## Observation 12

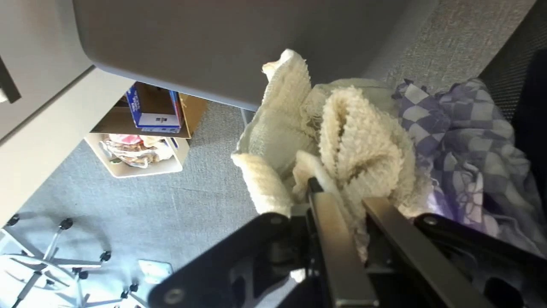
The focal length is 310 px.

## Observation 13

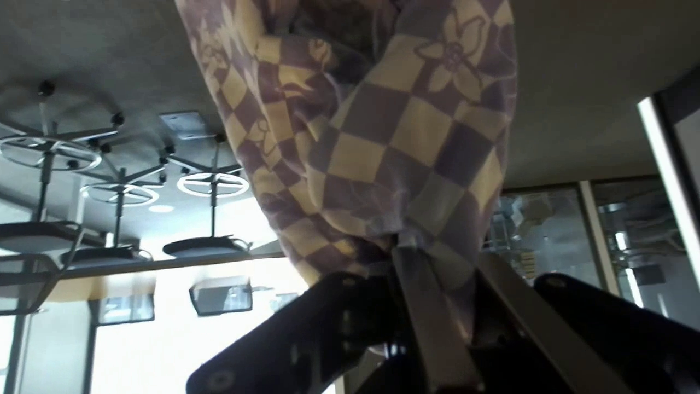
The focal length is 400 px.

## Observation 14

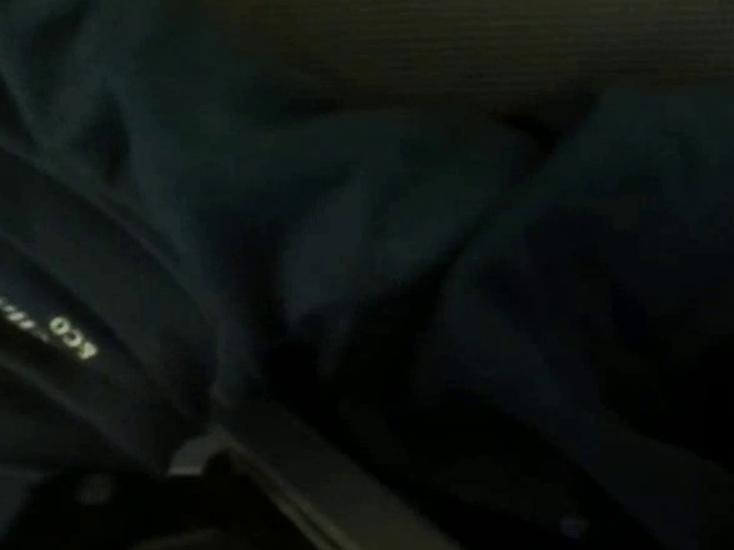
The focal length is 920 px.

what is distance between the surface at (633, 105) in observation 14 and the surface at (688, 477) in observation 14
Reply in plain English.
Around 5.4 cm, point to point.
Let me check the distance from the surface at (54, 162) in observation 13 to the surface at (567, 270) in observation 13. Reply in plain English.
Around 531.2 cm.
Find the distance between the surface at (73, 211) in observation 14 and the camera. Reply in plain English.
Roughly 14.6 cm from the viewpoint.
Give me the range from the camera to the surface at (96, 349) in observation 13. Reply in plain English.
I'd estimate 424.6 cm.
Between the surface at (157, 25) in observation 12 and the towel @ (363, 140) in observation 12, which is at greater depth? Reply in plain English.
It's the surface at (157, 25) in observation 12.
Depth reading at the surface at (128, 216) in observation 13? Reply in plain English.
Roughly 426.2 cm.
